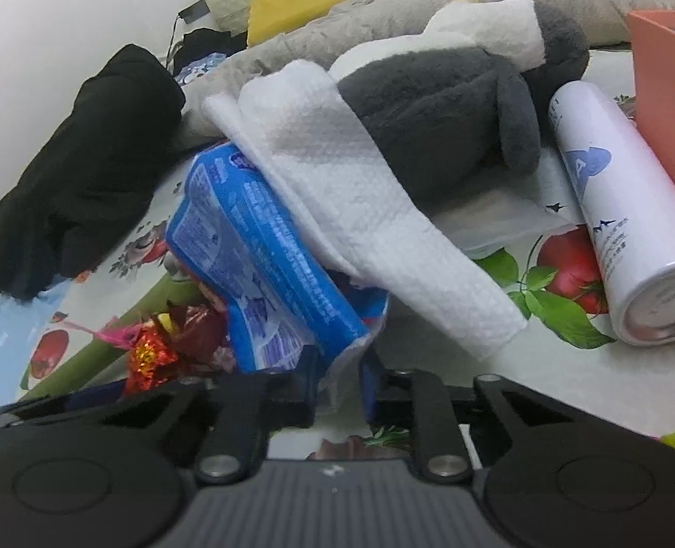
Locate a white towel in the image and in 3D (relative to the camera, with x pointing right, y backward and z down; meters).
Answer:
(355, 199), at (0.009, -0.185, -0.036)

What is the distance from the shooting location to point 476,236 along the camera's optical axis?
246 mm

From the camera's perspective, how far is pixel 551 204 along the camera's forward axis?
238mm

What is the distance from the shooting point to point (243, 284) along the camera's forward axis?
215 millimetres

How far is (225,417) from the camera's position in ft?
0.264

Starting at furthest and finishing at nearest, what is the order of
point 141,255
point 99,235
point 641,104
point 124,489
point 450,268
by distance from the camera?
point 99,235, point 141,255, point 641,104, point 450,268, point 124,489

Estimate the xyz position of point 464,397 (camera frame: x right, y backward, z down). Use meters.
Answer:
(0.034, -0.097, 0.033)

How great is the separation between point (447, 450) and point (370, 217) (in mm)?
126

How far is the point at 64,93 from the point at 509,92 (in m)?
1.775

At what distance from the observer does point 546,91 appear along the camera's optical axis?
25.3cm

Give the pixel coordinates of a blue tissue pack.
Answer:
[266, 272]

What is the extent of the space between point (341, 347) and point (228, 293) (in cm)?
10.4

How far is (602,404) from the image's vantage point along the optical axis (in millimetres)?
142

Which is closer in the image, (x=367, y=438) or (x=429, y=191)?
(x=367, y=438)

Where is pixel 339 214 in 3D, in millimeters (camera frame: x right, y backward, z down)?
(1, -178, -28)

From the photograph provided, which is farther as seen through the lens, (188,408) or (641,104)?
(641,104)

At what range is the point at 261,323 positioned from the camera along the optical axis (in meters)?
0.208

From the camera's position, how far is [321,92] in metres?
0.189

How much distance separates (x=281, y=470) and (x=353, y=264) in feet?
0.365
